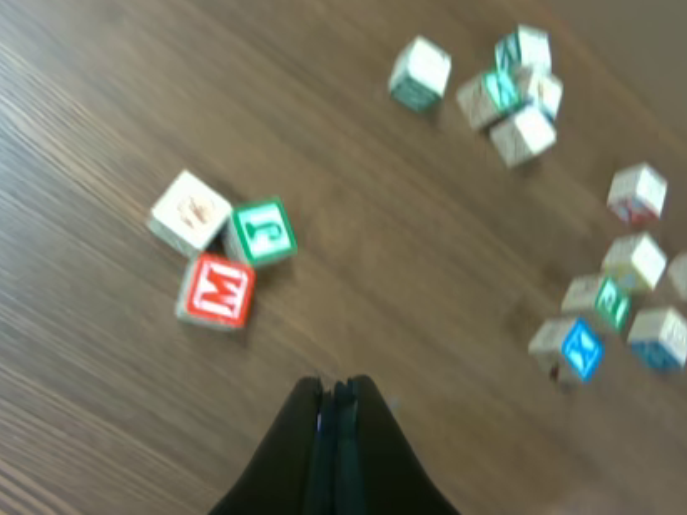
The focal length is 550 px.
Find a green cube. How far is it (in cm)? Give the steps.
Pixel: (261, 241)
Edges: (224, 243), (291, 226)
Size in pixels = √((291 - 224)² + (243 - 226)²) = 69 px
True size ≈ 3.7 cm
Distance from the camera = focal length · true size / size in pixels = 550 · 3.7 / 69 = 29.5 cm
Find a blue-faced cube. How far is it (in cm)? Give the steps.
Pixel: (662, 331)
Edges: (651, 366), (671, 307)
Size in pixels = √((671 - 651)² + (366 - 307)²) = 62 px
True size ≈ 4.8 cm
Distance from the camera = focal length · true size / size in pixels = 550 · 4.8 / 62 = 42.6 cm
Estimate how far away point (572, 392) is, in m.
0.383
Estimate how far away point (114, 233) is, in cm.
28.6
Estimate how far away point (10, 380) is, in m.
0.250
